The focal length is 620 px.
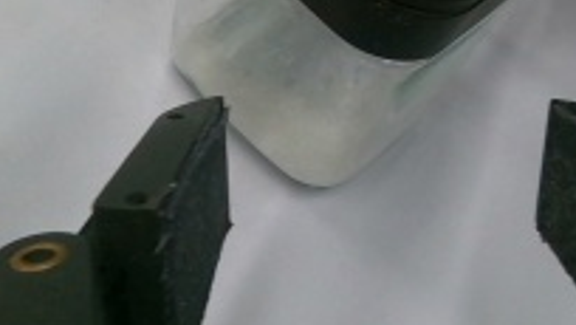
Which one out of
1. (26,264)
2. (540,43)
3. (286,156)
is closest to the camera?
(26,264)

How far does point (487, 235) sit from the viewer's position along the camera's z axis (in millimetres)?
189

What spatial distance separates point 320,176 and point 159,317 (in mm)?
102

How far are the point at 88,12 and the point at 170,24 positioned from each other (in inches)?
0.99

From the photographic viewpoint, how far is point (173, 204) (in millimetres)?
75

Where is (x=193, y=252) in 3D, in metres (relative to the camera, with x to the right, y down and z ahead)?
(-0.012, 0.012, 0.082)

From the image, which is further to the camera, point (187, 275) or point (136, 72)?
point (136, 72)

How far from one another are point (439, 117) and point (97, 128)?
109 mm

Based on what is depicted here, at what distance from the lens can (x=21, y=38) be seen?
18.4 cm

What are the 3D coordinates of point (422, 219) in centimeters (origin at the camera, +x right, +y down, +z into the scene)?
(4.1, 1.7, 18.6)

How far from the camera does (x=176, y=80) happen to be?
0.19m

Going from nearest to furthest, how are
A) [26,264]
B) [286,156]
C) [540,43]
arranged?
1. [26,264]
2. [286,156]
3. [540,43]

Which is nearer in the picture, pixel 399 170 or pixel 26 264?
pixel 26 264

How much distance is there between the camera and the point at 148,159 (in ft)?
0.28

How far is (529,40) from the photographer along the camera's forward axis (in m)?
0.23

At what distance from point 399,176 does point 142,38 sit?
3.61 inches

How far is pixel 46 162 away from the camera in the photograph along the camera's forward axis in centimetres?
16.9

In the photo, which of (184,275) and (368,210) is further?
(368,210)

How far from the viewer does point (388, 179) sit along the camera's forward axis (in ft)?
0.62

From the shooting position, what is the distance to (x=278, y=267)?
17.0cm

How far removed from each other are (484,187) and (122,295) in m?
0.15

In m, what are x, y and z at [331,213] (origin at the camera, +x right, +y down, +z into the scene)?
(0.013, 0.015, 0.181)
